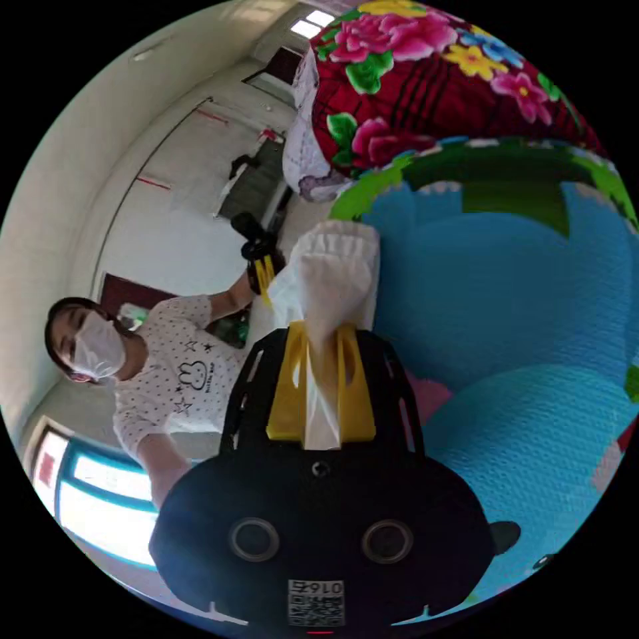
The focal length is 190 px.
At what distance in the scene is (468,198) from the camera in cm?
17.6
